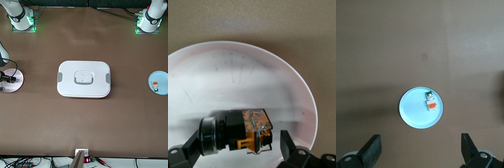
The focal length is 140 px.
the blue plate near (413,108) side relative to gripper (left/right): Left.
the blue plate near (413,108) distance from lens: 0.587 m.
